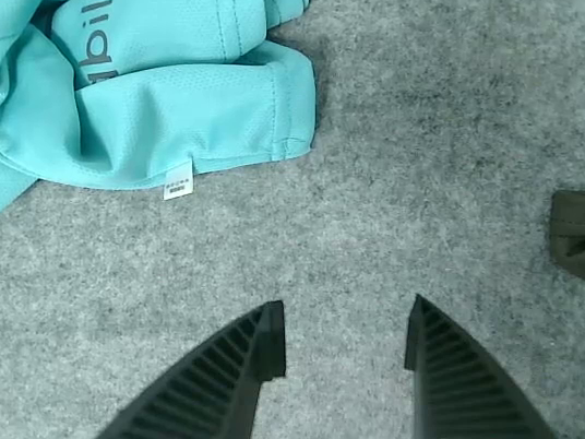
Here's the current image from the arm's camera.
**distance from camera to the surface at <56, 33>?**
I'd estimate 21.0 cm.

**Camera-to-teal shirt seen at <163, 90> range?**
About 18.8 cm from the camera.

**Does the surface at <307, 371> lie farther from the camera than the surface at <39, 99>? Write 1 for yes and 0 for no.**
1

**how far away is the surface at <108, 360> from the camera in this shot**
I'd say 23.4 cm.

